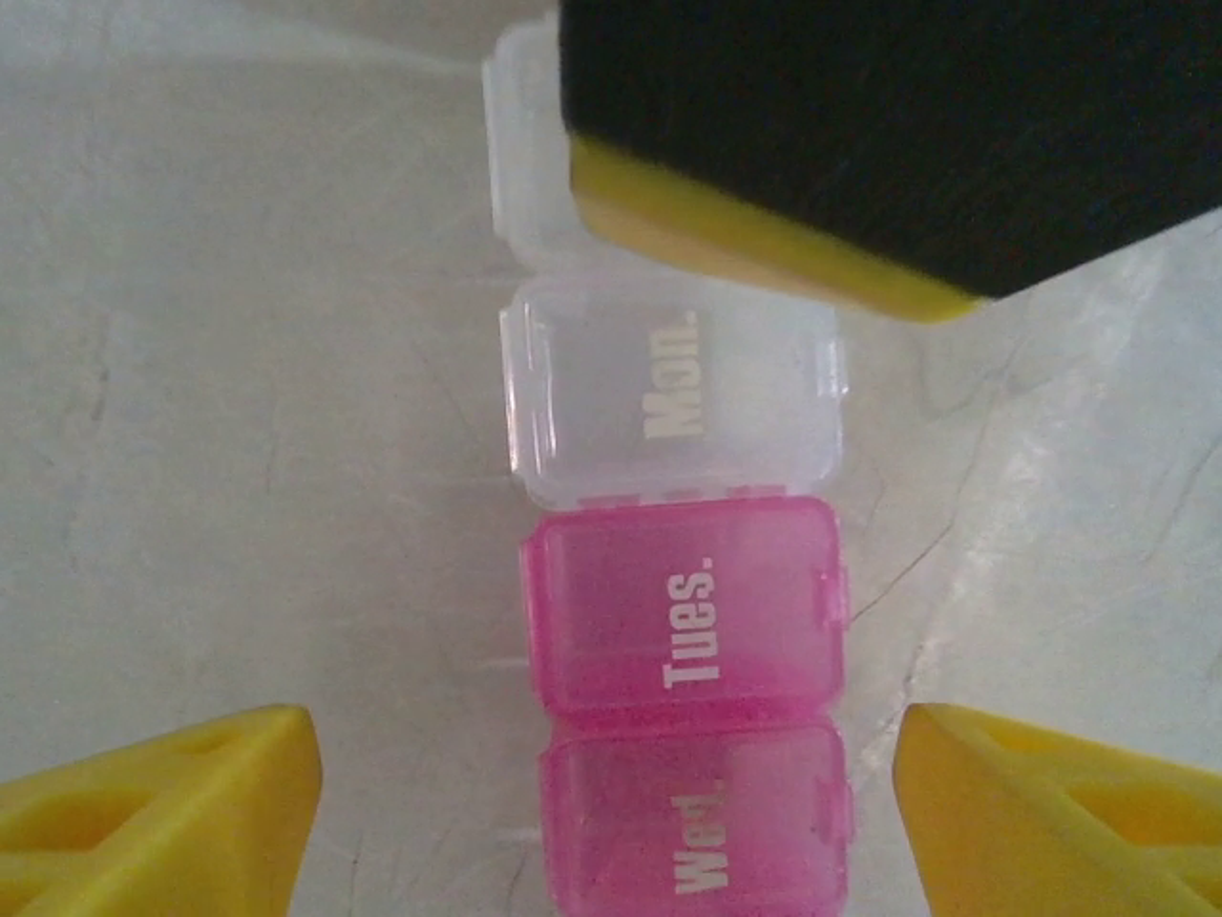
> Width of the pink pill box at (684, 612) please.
Approximately 2.9 centimetres.
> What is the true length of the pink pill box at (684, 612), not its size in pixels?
Approximately 4.0 centimetres.
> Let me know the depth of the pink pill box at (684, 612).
Approximately 9.3 centimetres.
